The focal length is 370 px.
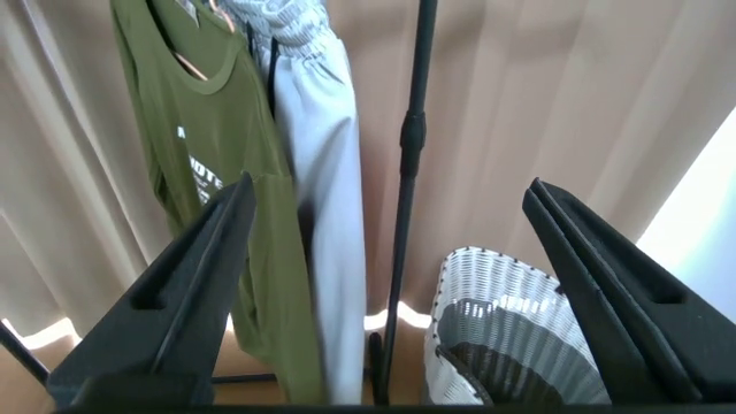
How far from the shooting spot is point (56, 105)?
63.7 centimetres

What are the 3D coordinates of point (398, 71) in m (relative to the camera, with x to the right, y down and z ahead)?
(0.068, -0.268, 0.732)

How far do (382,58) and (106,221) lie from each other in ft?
2.256

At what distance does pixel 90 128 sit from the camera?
67.6cm

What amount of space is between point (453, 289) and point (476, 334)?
17.8cm

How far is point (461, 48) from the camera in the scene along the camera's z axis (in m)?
0.724

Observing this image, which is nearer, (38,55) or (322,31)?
(322,31)

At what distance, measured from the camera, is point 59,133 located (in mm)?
671

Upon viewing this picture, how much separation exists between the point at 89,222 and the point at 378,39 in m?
0.725

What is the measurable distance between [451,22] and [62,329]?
4.034 feet

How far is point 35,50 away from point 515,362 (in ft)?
3.922

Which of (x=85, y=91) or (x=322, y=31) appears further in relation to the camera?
(x=85, y=91)

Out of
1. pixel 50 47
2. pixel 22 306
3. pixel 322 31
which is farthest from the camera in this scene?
pixel 22 306

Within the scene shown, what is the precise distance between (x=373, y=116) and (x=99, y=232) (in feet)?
2.178

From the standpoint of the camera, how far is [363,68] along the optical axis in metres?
0.714

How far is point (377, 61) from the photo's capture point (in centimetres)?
71.0

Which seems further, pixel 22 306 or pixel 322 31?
pixel 22 306

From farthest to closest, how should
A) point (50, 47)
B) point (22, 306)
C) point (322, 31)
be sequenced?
1. point (22, 306)
2. point (50, 47)
3. point (322, 31)

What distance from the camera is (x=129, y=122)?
0.691 metres

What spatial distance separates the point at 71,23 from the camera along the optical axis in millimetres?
567

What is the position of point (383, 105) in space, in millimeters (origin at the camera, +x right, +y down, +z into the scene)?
(41, -214, 774)

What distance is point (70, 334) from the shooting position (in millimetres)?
1021

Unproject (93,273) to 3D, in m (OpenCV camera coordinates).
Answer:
(-0.660, 0.159, 0.906)
